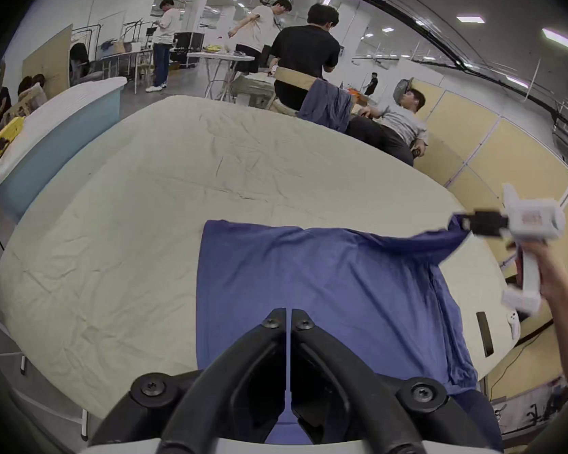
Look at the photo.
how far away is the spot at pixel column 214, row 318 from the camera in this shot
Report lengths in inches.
9.6 inches
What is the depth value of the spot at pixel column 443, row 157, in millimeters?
1536 millimeters
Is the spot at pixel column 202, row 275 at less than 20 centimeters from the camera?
no
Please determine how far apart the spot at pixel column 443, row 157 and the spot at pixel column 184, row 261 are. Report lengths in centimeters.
241.0 centimeters
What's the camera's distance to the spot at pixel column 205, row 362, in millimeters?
201 millimeters
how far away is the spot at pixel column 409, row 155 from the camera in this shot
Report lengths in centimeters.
112.9 centimeters
